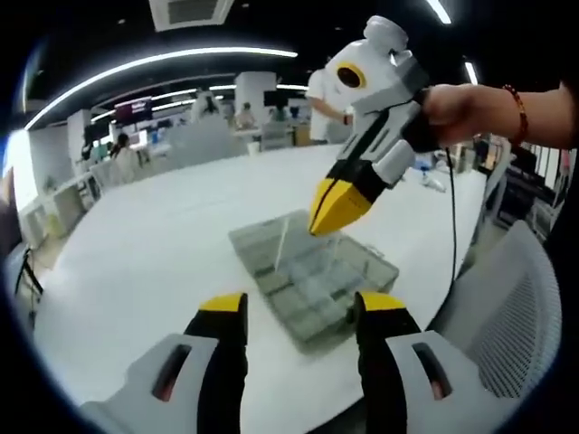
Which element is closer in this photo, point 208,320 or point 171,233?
point 208,320

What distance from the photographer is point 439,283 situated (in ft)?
0.81

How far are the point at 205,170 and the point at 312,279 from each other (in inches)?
34.28

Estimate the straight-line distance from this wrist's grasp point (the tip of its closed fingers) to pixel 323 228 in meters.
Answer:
0.05

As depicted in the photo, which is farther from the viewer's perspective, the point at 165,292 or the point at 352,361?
the point at 165,292

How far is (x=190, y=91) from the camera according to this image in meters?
3.65

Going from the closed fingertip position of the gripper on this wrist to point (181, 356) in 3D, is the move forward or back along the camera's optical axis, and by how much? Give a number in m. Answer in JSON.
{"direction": "back", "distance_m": 0.079}

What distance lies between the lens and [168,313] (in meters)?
0.21

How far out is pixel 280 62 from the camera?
12.428 ft

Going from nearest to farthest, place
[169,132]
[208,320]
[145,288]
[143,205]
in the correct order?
[208,320] < [145,288] < [143,205] < [169,132]

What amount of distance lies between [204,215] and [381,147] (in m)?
0.47

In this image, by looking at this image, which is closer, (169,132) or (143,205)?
(143,205)

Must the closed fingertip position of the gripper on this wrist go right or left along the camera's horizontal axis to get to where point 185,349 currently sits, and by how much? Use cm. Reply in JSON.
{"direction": "left", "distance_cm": 4.0}

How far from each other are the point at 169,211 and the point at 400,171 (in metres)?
0.59

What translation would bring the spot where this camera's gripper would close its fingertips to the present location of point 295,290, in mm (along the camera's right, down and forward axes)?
(0, 45, 93)

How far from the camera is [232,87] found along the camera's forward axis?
4.05m

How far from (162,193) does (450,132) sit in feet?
2.81

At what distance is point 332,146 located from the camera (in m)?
1.45

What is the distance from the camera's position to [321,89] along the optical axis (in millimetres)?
1320

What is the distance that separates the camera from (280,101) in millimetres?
3494

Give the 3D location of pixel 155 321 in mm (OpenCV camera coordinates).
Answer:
(-208, 161, 187)

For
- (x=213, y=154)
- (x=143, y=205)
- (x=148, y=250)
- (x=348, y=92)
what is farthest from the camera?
(x=213, y=154)

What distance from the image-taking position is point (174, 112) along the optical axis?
3.70m

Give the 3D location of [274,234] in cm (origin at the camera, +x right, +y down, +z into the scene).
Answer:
(-4.1, 4.2, 33.9)

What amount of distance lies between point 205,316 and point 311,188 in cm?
56.5

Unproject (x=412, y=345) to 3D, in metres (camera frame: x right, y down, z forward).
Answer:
(0.045, 0.052, 0.050)

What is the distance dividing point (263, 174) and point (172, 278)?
56.9cm
